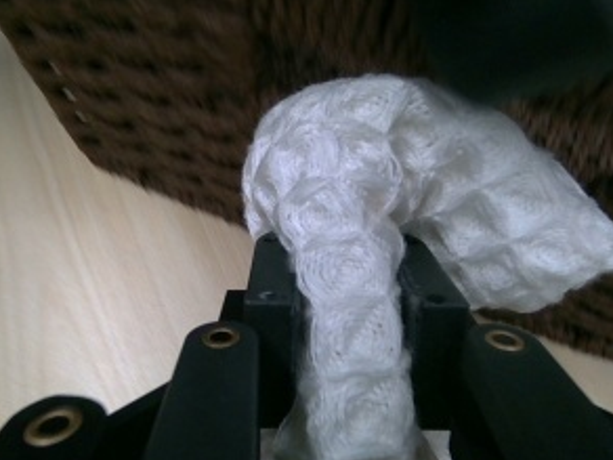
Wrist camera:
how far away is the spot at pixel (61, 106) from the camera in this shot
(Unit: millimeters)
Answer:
Roughly 157 mm.
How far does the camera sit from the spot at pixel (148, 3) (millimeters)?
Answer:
Roughly 102 mm from the viewpoint.
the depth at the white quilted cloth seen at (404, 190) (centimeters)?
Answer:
The camera is 8.0 cm from the white quilted cloth seen at (404, 190).
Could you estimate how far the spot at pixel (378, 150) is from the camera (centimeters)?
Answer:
The depth is 7.5 cm.
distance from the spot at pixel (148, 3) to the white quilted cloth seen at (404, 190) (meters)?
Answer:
Close to 0.072 m.
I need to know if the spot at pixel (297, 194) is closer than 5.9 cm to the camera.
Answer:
No
